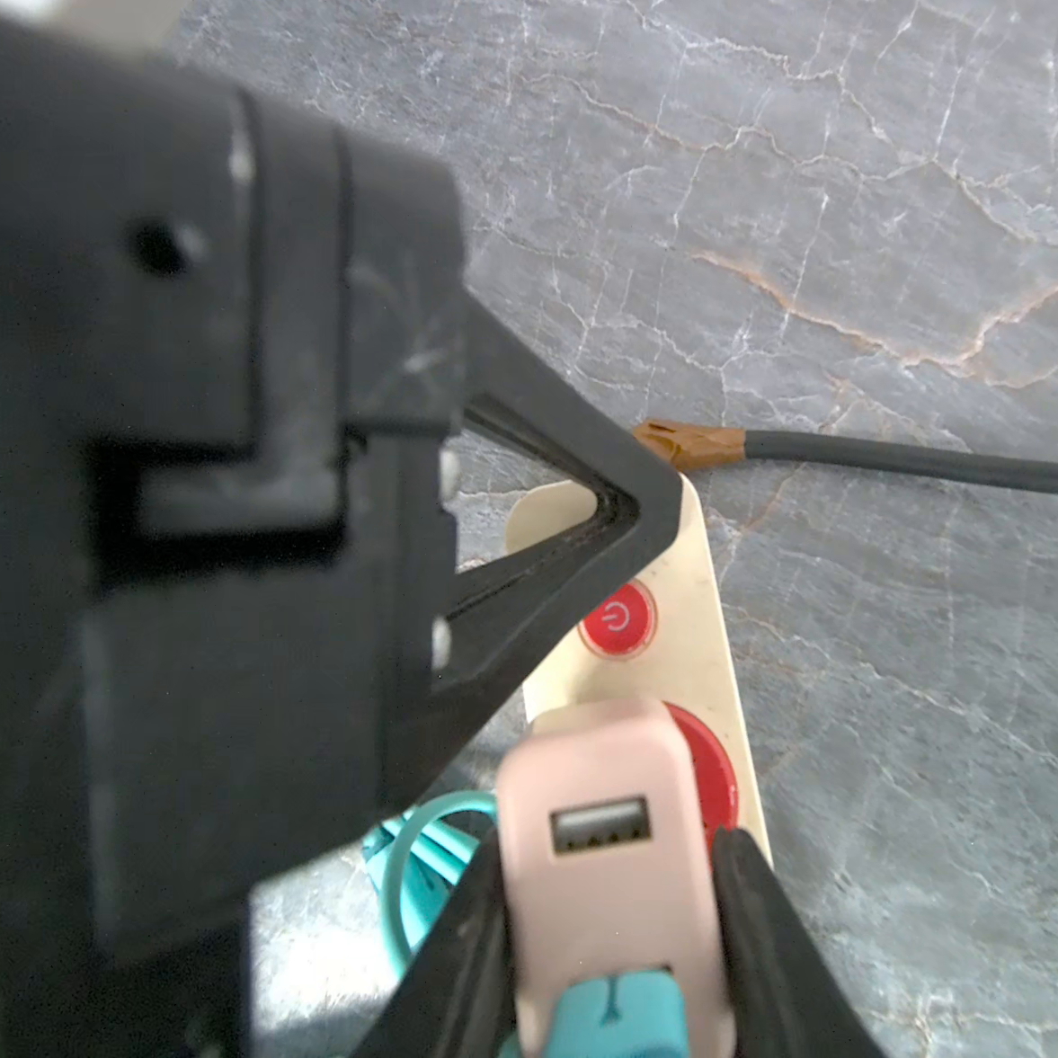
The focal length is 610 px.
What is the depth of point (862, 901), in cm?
14.4
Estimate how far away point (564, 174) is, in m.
0.19
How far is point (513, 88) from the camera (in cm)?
19.6
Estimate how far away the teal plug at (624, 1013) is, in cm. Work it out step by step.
Real span ≈ 1.5 cm
Edges: (554, 1013), (685, 1013)
Span in the image = 685 - 554 = 131 px
Distance from the camera = focal length × real span / span in the image = 610 × 1.5 / 131 = 7.0 cm
